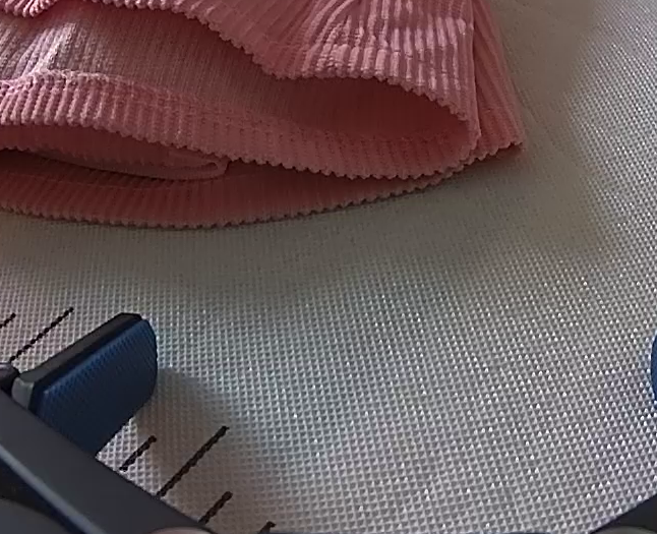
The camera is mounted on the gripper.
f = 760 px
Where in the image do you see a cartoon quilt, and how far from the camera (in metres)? Not in this picture.
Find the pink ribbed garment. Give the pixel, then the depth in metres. (211, 26), 0.171 meters
